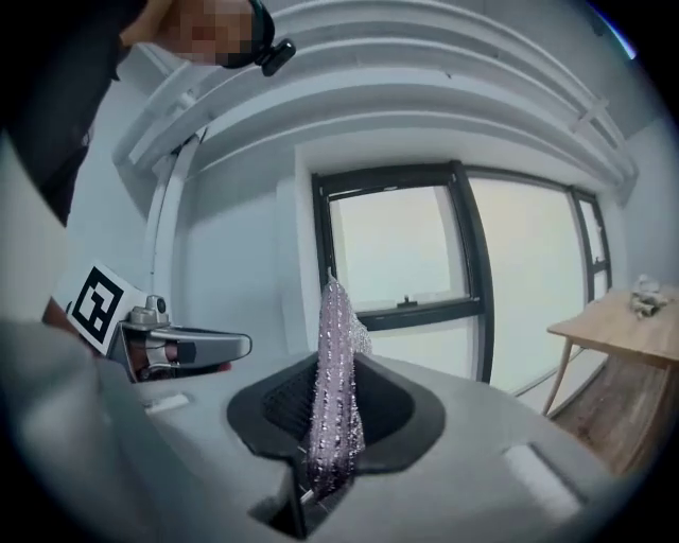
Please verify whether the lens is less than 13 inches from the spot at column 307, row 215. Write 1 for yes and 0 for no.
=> 0
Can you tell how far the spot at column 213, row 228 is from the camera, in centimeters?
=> 66.9 centimeters
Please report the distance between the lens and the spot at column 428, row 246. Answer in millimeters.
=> 868 millimeters
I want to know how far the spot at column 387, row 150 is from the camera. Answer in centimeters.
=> 72.1 centimeters
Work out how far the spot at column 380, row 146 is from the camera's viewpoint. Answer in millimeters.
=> 696 millimeters
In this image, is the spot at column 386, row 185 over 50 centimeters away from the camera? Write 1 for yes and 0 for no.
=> 1
